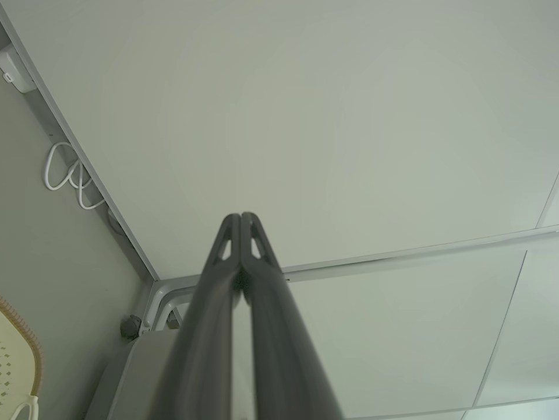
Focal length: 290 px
The estimated depth of the spot at pixel (293, 66) from the camera is 58.7 cm.
Relative to the camera, the spot at pixel (549, 95) sits at a depth of 66.4 cm.
The distance between the lens and the spot at pixel (396, 150) is 71.8 cm.
The camera sees the spot at pixel (342, 245) at a depth of 89.2 cm.
Between the spot at pixel (545, 91) and the spot at pixel (133, 164), the distance is 97.1 cm.
Along the camera's viewing axis, the spot at pixel (133, 164) is 68.1 cm out.
From the viewpoint of this photo, the spot at pixel (545, 91) is 65.9 cm away.
The camera sees the spot at pixel (319, 69) at a depth of 59.4 cm.
